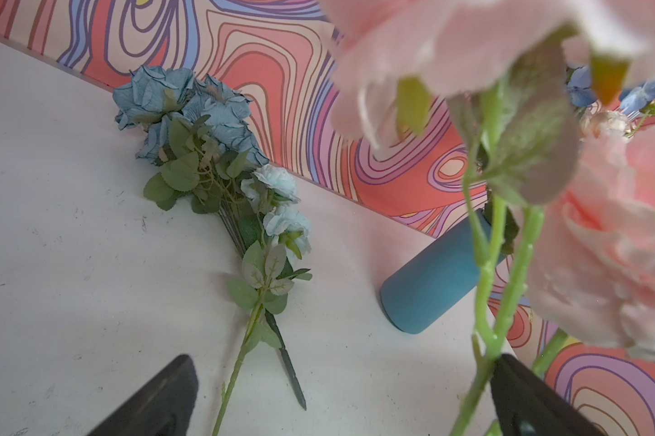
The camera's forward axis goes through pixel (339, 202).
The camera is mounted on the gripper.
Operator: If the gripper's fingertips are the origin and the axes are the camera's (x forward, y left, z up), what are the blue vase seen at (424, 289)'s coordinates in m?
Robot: (0.372, -0.124, -0.077)
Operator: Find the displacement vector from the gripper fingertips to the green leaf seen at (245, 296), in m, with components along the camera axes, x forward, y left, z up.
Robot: (0.225, 0.102, -0.044)
